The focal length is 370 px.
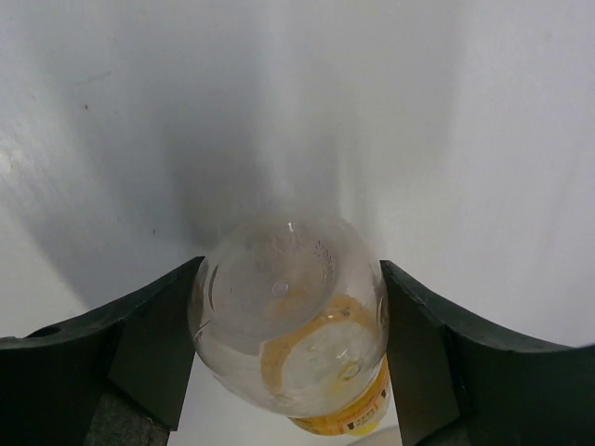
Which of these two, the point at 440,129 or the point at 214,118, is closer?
the point at 214,118

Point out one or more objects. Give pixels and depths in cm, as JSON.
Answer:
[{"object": "yellow-orange label", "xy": [346, 419], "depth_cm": 14.5}]

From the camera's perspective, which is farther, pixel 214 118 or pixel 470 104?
pixel 470 104

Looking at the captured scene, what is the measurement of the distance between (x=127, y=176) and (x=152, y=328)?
58mm

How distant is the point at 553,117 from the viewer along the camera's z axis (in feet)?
0.593

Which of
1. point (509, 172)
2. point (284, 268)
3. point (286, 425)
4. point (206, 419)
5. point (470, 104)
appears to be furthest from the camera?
point (286, 425)

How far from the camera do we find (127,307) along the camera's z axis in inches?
3.62

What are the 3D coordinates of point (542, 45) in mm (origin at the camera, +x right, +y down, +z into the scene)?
(102, -76, 156)

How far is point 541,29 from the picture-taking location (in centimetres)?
15.1

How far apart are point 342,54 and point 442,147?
67 mm

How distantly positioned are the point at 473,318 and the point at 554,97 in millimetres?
144

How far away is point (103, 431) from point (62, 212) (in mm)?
81

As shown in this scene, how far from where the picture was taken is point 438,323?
8.1 cm

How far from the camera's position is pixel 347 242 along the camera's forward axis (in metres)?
0.167

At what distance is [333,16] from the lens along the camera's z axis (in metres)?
0.122

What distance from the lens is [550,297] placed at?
0.285m

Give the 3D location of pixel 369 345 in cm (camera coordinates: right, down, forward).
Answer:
(2.3, 4.4, 12.9)

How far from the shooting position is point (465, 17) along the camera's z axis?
0.137m
